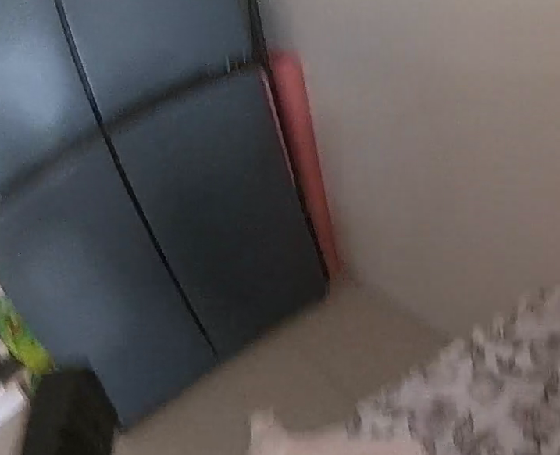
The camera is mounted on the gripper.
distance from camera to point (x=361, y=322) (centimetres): 142.8
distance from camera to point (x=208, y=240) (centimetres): 137.3
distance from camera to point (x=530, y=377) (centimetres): 54.5
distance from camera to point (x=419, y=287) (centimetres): 123.0
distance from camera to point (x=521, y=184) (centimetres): 75.9
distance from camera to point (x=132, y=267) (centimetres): 129.7
